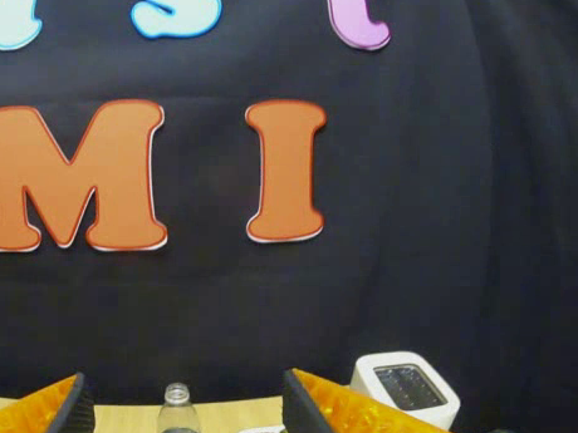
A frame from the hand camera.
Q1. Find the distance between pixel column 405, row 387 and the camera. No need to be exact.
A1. The depth of pixel column 405, row 387 is 53 cm.

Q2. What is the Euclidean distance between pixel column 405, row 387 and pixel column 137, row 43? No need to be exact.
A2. A string stretched from pixel column 405, row 387 to pixel column 137, row 43 would measure 80 cm.

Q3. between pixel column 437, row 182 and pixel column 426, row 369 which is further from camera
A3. For pixel column 437, row 182 versus pixel column 426, row 369, the deeper object is pixel column 437, row 182.

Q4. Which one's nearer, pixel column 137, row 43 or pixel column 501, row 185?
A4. The nearer to the camera, of pixel column 137, row 43 and pixel column 501, row 185, is pixel column 137, row 43.

